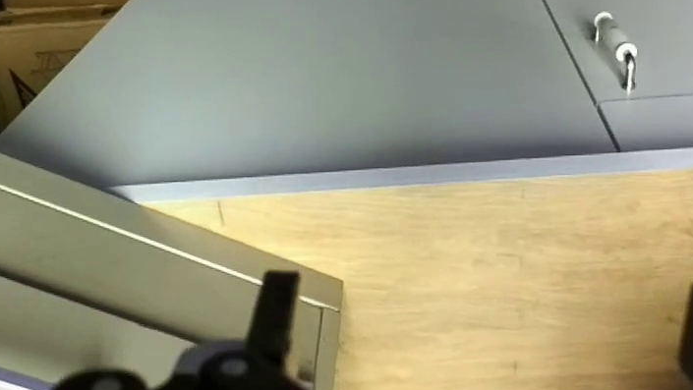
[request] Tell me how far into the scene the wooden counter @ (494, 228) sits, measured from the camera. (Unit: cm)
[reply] The depth is 58.1 cm.
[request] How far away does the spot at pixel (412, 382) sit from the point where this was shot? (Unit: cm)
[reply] Depth: 68.6 cm.
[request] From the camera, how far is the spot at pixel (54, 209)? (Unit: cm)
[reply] The depth is 51.9 cm.
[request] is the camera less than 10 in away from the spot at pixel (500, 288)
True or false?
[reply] False.
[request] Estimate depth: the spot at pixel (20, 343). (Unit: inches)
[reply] Estimated at 16.3 in.
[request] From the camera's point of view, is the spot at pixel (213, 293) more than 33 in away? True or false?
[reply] False.
